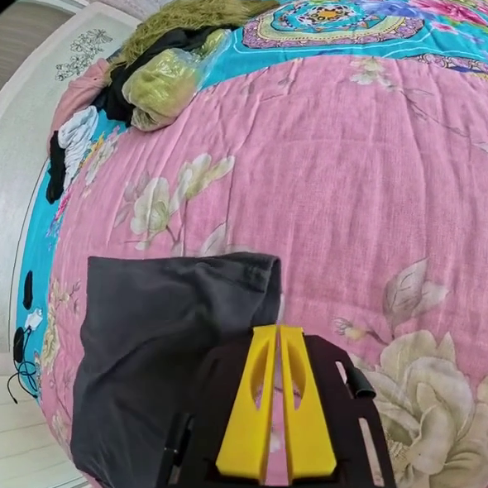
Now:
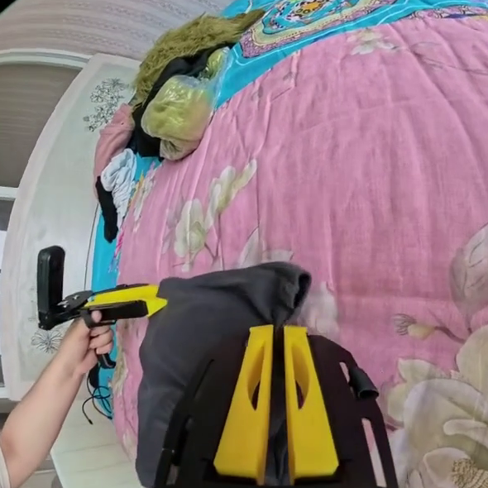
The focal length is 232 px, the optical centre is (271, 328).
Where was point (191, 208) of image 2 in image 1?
[156, 186]
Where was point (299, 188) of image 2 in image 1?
[272, 196]
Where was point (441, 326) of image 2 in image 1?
[371, 331]
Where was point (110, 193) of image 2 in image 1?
[64, 150]
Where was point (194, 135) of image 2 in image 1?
[173, 112]
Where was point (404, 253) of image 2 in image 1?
[350, 271]
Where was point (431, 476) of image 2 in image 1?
hidden
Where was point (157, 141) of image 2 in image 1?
[131, 107]
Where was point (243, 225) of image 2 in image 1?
[211, 216]
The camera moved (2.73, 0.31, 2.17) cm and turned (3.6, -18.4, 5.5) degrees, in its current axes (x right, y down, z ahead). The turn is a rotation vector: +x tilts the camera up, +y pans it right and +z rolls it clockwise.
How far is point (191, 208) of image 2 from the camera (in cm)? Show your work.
In image 1: (156, 186)
Lens distortion: too large to triangulate
Depth ≈ 27.3 cm
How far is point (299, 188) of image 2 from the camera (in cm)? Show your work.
In image 1: (272, 196)
Lens distortion: too large to triangulate
Depth ≈ 16.2 cm
